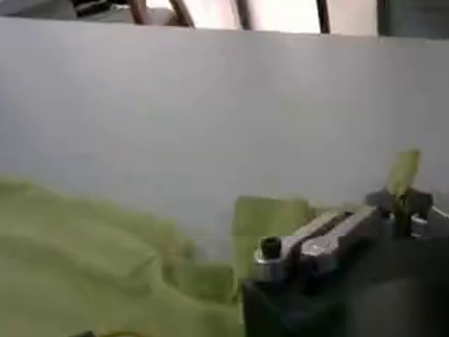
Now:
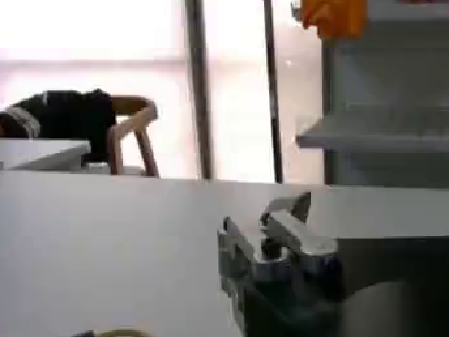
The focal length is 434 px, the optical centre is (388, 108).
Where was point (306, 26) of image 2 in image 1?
out of view
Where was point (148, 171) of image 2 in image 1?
[177, 14]
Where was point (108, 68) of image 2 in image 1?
out of view
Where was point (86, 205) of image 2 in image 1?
[36, 72]
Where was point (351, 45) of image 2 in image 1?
out of view
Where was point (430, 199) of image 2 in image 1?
out of view
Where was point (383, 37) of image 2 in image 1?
out of view
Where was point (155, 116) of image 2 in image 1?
out of view
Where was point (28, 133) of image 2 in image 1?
out of view
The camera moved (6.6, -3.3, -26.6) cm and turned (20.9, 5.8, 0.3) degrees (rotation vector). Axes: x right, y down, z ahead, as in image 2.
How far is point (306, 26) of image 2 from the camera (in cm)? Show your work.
Same point in image 1: out of view, so can't triangulate
Depth ≈ 120.6 cm
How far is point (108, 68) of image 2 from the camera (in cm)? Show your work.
Same point in image 1: out of view, so can't triangulate
Depth ≈ 207.0 cm
